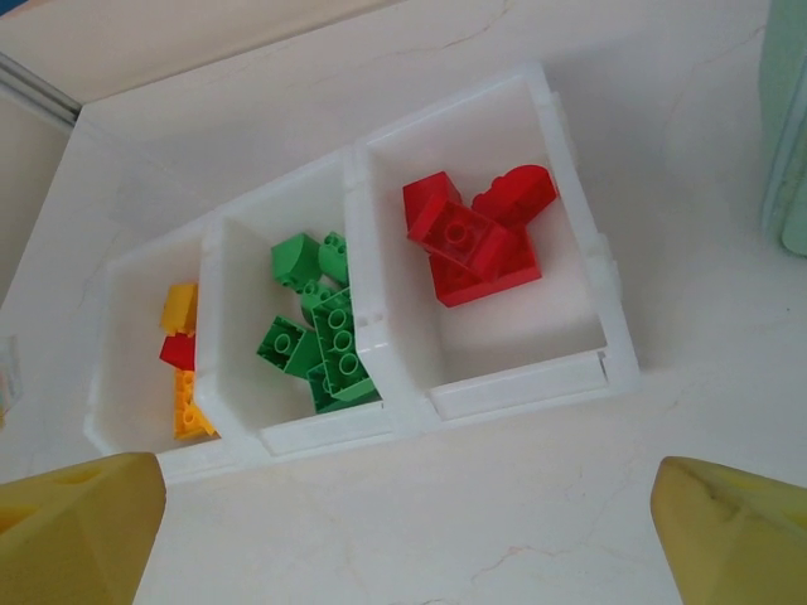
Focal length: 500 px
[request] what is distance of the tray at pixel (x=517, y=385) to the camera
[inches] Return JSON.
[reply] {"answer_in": 10.0}
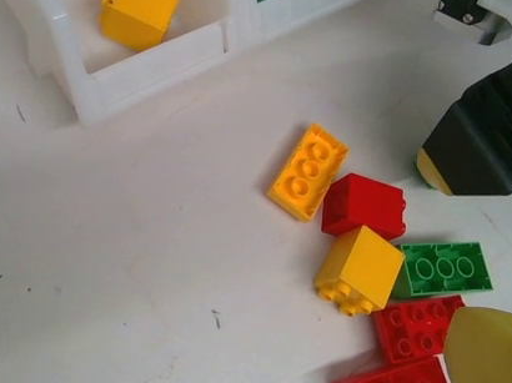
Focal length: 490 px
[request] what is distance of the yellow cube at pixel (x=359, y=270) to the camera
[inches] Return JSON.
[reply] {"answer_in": 11.0}
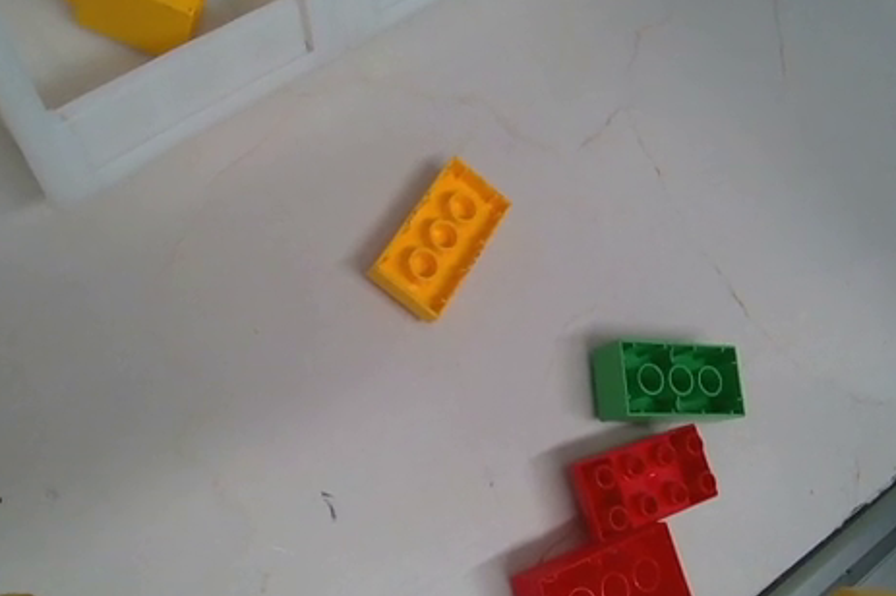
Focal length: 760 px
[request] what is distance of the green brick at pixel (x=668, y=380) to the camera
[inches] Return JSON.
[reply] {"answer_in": 12.4}
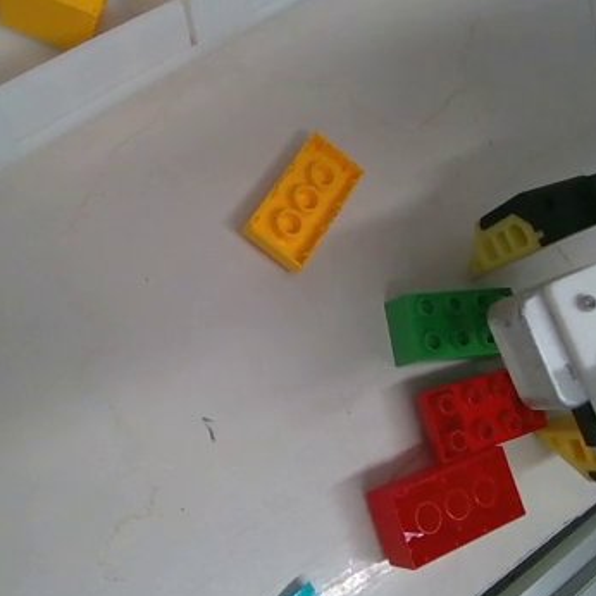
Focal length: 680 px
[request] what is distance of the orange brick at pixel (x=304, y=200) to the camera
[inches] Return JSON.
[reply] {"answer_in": 12.4}
